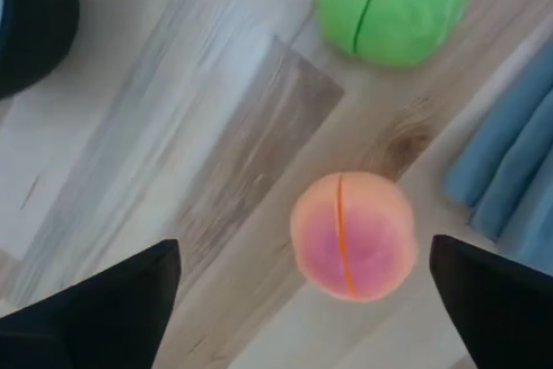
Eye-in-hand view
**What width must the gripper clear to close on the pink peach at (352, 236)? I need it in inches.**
1.9 inches.

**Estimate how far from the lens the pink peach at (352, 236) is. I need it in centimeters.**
13.3 centimeters.

